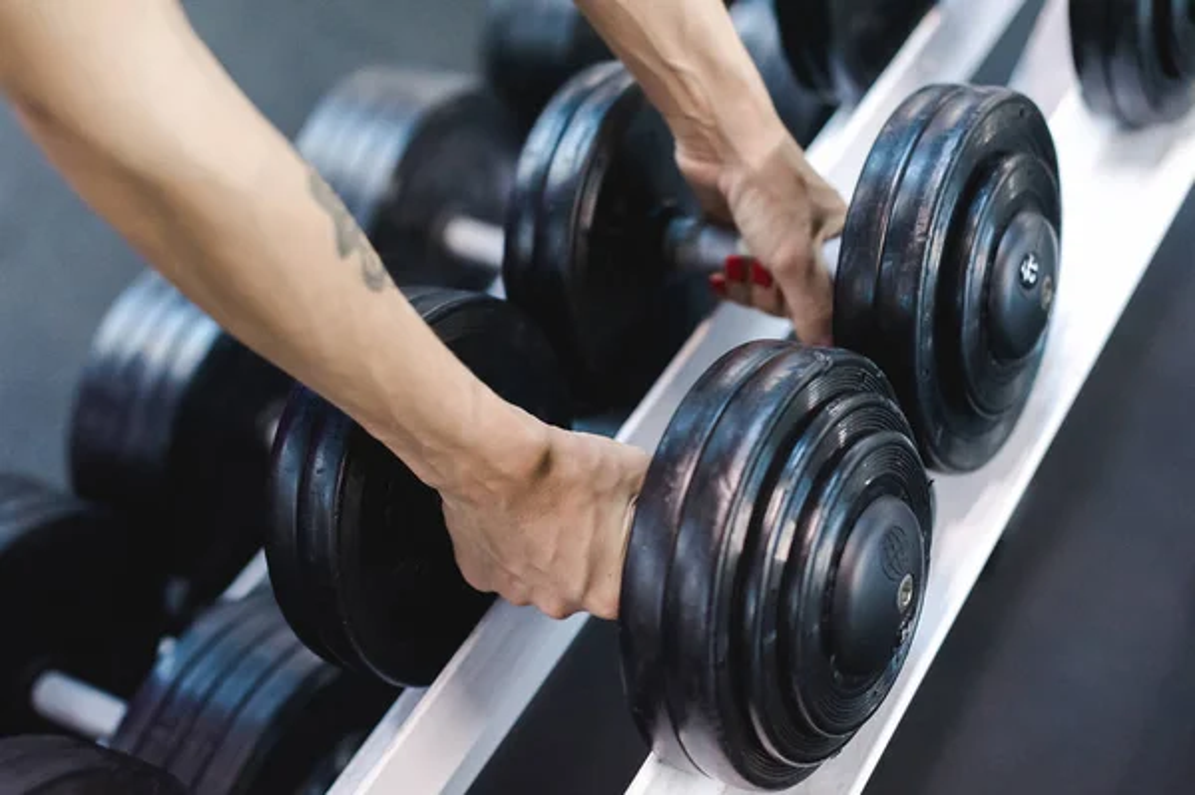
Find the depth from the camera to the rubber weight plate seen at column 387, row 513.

0.860m

